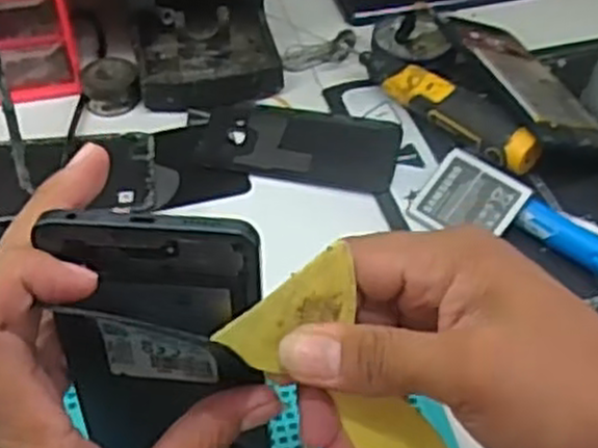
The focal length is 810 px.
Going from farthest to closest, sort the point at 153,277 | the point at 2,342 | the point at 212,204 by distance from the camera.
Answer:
the point at 212,204 → the point at 153,277 → the point at 2,342

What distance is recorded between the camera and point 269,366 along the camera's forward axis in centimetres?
27.9

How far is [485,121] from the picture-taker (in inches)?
20.06

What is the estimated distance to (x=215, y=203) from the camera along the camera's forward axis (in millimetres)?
504

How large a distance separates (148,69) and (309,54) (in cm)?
11.6

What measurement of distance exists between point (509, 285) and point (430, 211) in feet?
0.729

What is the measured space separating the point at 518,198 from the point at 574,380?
0.229 metres

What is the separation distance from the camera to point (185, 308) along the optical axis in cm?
27.7

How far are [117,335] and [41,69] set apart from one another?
32.9cm

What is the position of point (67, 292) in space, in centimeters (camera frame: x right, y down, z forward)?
(-7.2, 2.1, 25.3)

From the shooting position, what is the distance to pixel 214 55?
575 millimetres

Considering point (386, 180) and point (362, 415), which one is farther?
point (386, 180)

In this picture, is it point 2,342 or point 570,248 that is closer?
point 2,342

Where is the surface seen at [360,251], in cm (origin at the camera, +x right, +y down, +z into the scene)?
(2.1, 0.9, 28.0)

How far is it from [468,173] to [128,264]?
26.9 centimetres

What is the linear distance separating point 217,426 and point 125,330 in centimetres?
4.7

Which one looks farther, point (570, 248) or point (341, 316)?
point (570, 248)

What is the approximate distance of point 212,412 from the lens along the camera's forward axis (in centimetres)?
28.7

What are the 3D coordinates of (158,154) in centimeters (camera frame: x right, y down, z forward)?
(-9.1, -4.5, 52.7)

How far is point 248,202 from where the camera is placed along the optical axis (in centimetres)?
50.4

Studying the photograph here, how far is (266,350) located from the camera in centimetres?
27.7

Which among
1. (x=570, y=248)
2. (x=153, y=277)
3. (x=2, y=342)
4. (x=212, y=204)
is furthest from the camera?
(x=212, y=204)

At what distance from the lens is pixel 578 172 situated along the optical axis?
1.705ft
